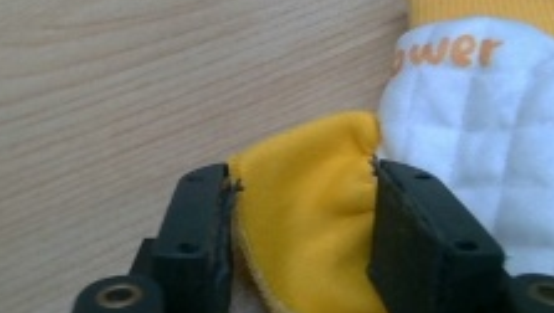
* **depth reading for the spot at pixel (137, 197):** 12 centimeters
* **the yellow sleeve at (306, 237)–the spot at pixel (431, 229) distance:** 3 centimeters
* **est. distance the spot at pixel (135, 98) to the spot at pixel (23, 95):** 3 centimeters
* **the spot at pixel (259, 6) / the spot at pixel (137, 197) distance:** 6 centimeters
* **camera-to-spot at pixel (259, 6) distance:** 15 centimeters
